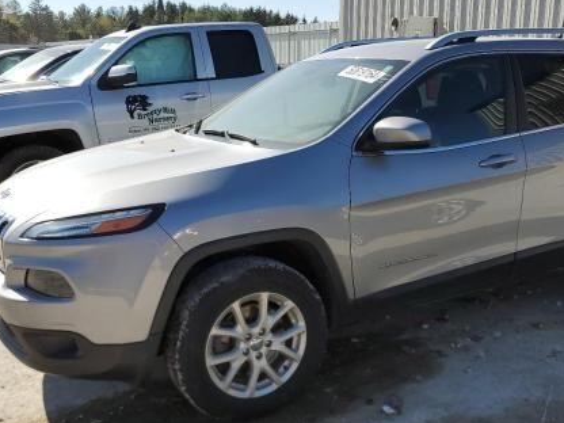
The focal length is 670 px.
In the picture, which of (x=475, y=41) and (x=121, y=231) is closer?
(x=121, y=231)

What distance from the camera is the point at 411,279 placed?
356 centimetres

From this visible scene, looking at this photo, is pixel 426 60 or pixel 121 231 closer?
pixel 121 231

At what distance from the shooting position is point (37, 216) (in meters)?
3.00

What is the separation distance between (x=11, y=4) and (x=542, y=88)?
80939mm

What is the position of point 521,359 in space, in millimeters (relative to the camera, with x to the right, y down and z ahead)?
(1383, 858, 3755)

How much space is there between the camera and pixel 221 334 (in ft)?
10.00

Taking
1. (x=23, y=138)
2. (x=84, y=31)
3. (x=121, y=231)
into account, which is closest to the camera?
(x=121, y=231)

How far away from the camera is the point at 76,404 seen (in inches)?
139

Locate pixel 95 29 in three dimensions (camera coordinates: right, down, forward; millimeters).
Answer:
(-20779, -20403, 78752)

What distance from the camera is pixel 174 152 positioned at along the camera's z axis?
3587 mm

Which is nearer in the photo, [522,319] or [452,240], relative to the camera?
[452,240]

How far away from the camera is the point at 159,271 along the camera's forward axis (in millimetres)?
2883

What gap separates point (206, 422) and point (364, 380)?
883 mm

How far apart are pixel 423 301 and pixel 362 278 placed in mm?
474

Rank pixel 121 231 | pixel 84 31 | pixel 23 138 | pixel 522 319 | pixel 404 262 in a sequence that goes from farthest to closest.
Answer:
pixel 84 31 → pixel 23 138 → pixel 522 319 → pixel 404 262 → pixel 121 231

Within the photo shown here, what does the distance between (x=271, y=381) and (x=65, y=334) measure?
0.96m

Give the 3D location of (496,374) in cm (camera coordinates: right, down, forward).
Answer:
(118, 90, 358)

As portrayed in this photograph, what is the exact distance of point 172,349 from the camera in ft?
9.78

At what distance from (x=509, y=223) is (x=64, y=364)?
2.48m

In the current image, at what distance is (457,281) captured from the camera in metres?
3.72

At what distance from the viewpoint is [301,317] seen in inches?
126

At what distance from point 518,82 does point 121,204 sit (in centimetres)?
242
